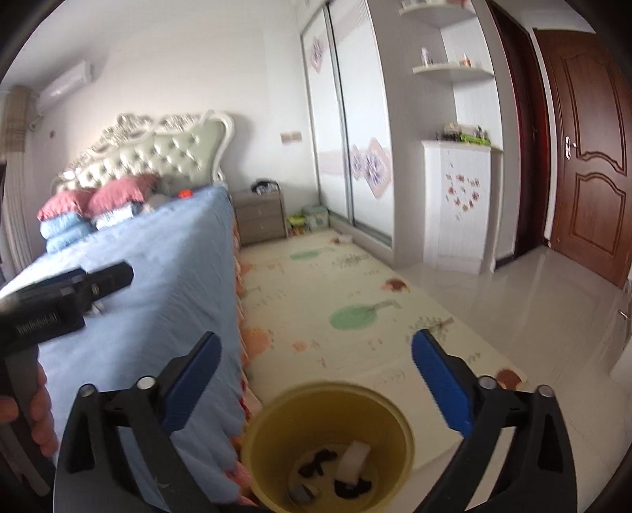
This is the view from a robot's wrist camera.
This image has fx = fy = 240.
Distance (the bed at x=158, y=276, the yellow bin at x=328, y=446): 545mm
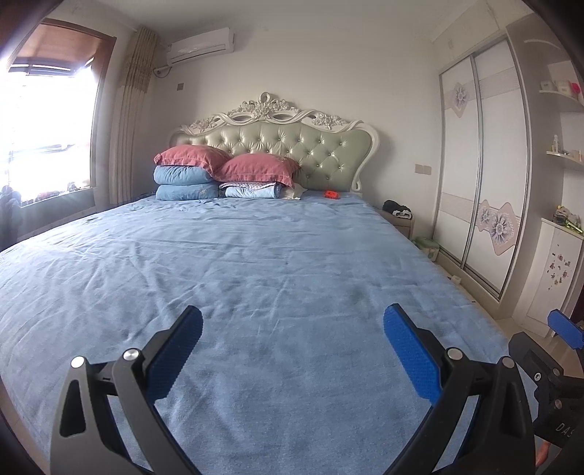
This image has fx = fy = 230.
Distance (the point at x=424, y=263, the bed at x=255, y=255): 485mm
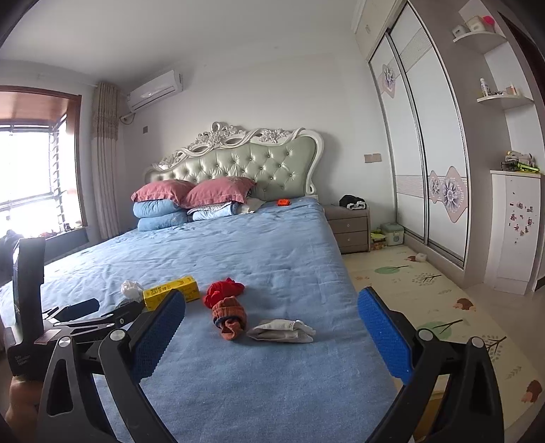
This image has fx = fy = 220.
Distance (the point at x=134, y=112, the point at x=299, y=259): 3058mm
